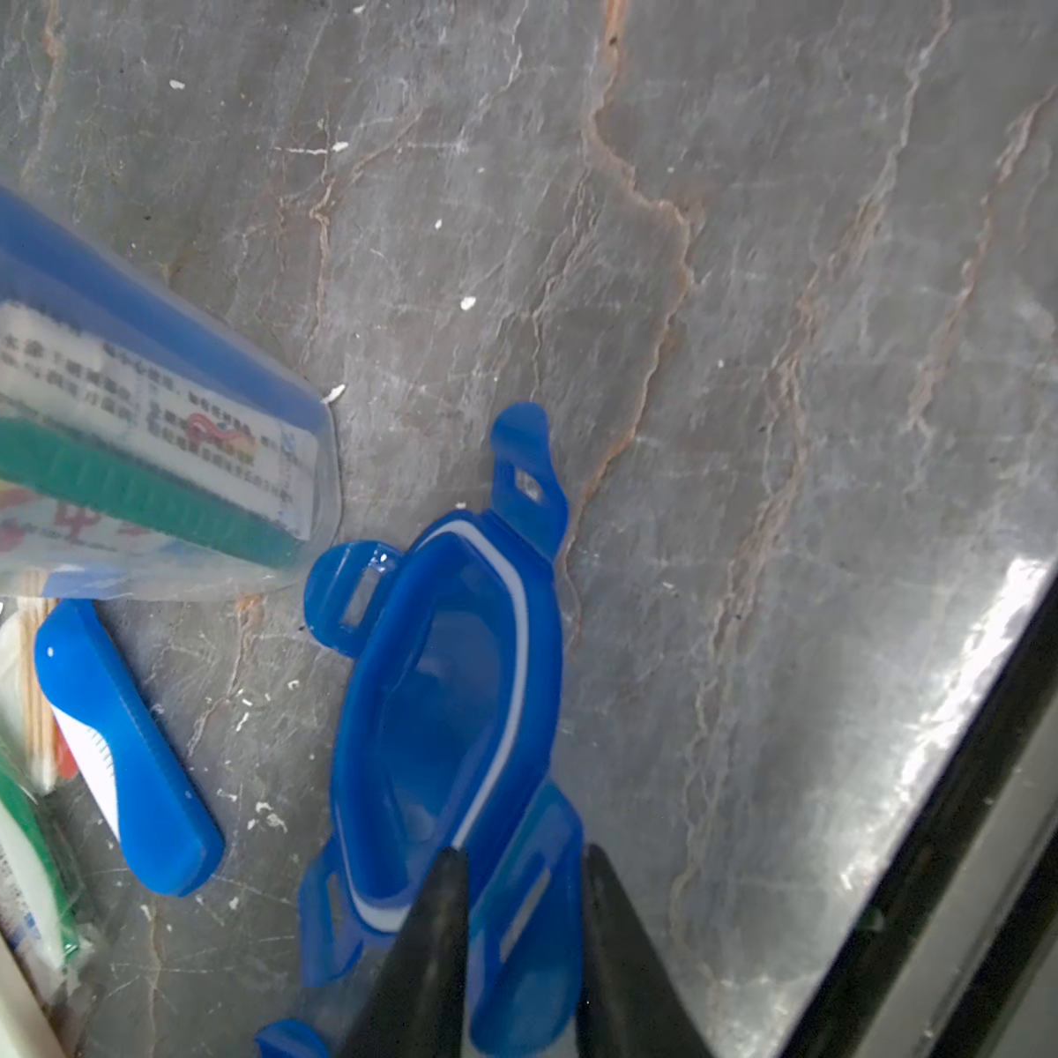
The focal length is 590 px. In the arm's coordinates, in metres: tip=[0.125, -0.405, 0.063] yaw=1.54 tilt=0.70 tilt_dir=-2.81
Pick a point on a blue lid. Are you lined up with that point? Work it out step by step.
Blue lid: pixel (443, 614)
Where the gripper would land if lowered straight down: (579, 793)
Offset right in the image: about -0.034 m
Offset up in the image: about 0.041 m
Image right, in the arm's axes = (cos(yaw), sin(yaw)) = (cos(1.54), sin(1.54)) = (0.031, 1.000)
Image up, in the arm's axes = (-sin(yaw), cos(yaw)) = (-1.000, 0.031)
Move = offset right * image right + offset up * image up = -0.034 * (0.031, 1.000) + 0.041 * (-1.000, 0.031) = (-0.042, -0.033) m
Target = tip + move = (0.125, -0.405) + (-0.042, -0.033) = (0.083, -0.438) m
Length of the move = sqrt((-0.042)^2 + (-0.033)^2) = 0.053 m
Lined up (within 0.02 m)? 0.053 >= 0.02, so no
